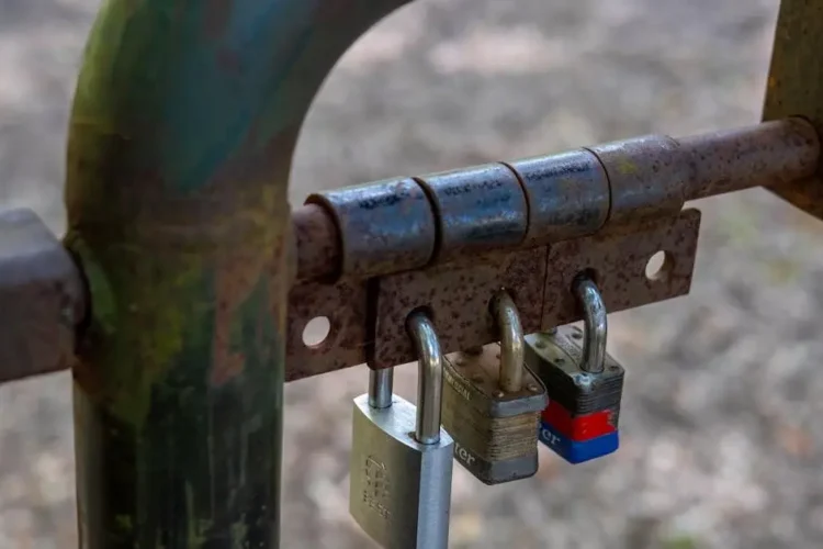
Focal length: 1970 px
The metal bracket at pixel (477, 288) from the blue and red padlock at pixel (578, 382), distance? A rough figure will do. Say it as you would aloud. eight centimetres
Identify whichever of the blue and red padlock at pixel (578, 382) and the point at (183, 60) lies farther from the camera. the blue and red padlock at pixel (578, 382)
Does the camera see the point at (633, 290) at a greater distance than the point at (370, 256)? Answer yes or no. yes
Is the camera closer to the point at (87, 340) than to the metal bracket at pixel (477, 288)? Answer yes or no. yes
i need the depth for the padlock at pixel (494, 403)
A rough figure will do. Say it as you would aloud. sixty-seven centimetres
